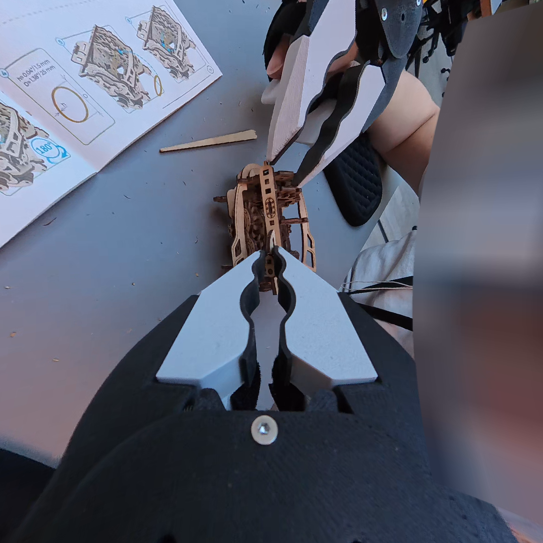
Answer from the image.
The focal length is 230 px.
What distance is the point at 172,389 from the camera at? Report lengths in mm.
About 62 mm
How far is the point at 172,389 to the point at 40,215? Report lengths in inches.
About 5.7 in
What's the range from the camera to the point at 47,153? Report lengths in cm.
About 13.1 cm
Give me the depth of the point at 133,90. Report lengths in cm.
About 16.1 cm
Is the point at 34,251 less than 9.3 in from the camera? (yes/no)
Yes
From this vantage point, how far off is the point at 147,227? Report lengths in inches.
About 6.7 in
